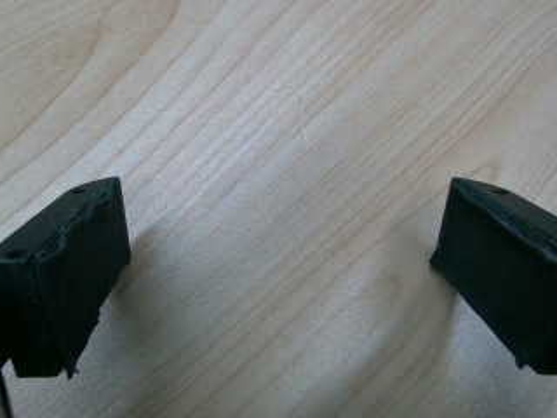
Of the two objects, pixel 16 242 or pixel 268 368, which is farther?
pixel 268 368

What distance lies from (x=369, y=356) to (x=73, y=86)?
121mm

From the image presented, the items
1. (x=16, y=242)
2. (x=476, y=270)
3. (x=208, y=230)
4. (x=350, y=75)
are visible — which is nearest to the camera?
(x=16, y=242)

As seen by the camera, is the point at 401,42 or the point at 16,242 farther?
the point at 401,42

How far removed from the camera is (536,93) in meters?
0.13

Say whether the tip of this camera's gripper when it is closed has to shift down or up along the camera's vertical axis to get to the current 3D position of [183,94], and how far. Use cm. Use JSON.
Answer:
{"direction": "up", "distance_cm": 3.9}

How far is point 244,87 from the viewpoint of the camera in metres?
0.12

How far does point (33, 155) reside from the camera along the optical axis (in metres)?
0.11

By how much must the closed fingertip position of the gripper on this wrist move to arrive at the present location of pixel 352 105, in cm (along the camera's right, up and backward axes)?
(2.0, 3.6, -1.2)

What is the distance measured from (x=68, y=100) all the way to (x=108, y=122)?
1.7 cm

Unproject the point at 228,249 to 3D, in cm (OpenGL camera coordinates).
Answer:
(-1.4, -1.1, -10.2)

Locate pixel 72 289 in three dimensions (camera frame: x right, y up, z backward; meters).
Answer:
(-0.037, -0.015, -0.066)

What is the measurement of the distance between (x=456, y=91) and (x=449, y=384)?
3.56 inches

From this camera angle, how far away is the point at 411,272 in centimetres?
10.3

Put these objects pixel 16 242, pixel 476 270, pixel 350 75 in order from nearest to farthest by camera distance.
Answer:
pixel 16 242
pixel 476 270
pixel 350 75

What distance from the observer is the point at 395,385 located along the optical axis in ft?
0.30

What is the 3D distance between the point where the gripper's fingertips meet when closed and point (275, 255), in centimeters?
1.5

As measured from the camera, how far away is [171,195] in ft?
0.35

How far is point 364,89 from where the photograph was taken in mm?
126

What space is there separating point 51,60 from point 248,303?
0.11 metres

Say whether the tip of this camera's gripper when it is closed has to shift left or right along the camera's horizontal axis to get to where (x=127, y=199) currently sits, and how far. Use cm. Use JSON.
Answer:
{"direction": "left", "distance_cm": 4.7}

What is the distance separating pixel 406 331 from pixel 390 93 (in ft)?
0.25

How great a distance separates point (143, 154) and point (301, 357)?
73 mm

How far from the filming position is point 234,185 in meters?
0.11

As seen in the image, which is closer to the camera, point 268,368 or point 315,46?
point 268,368

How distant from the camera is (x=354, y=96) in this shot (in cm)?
12.5

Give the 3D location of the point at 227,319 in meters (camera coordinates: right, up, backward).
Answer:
(-0.013, -0.028, -0.095)
